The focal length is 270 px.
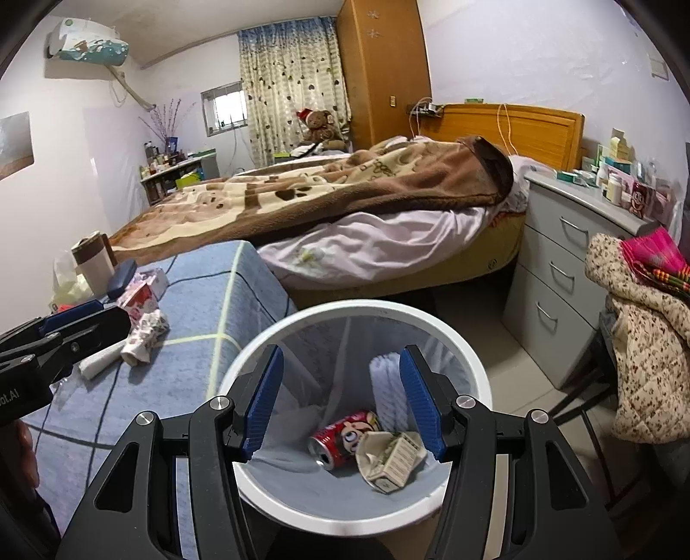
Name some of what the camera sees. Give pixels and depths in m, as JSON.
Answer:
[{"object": "crumpled paper carton", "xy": [390, 463], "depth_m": 0.224}, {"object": "dented red drink can", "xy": [343, 437], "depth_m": 0.263}]

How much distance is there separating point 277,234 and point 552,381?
939mm

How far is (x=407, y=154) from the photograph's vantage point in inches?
35.16

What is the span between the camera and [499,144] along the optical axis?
39.68 inches

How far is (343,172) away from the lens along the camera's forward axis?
101.7 centimetres

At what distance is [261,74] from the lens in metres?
1.894

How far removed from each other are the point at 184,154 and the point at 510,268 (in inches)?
114.77

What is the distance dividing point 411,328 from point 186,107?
118.27 inches

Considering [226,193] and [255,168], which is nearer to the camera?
[226,193]

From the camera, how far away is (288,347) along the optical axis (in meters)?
0.288

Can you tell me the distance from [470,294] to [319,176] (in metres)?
0.796

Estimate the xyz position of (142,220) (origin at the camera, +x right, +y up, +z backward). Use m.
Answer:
(-0.944, 0.316, -1.002)

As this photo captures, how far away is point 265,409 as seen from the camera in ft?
0.282

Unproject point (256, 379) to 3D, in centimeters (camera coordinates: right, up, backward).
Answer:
(-3.0, -3.4, -8.9)

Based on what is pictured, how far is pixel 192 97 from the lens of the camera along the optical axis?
190.1cm

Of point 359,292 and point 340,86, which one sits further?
point 340,86

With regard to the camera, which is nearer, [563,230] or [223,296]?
[223,296]

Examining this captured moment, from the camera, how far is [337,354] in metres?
0.322
